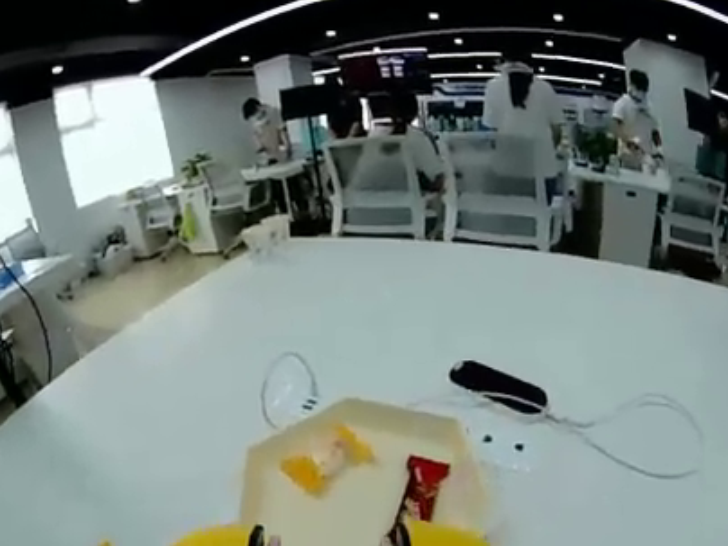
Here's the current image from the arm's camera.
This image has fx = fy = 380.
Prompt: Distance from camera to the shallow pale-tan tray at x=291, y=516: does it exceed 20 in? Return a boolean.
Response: False

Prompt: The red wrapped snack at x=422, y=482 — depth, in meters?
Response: 0.275

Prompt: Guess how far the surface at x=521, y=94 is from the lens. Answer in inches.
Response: 70.7

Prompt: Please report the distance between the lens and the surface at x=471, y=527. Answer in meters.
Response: 0.232

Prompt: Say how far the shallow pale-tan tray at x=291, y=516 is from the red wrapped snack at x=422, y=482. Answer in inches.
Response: 4.5

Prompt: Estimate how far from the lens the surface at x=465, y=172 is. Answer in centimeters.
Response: 164.6

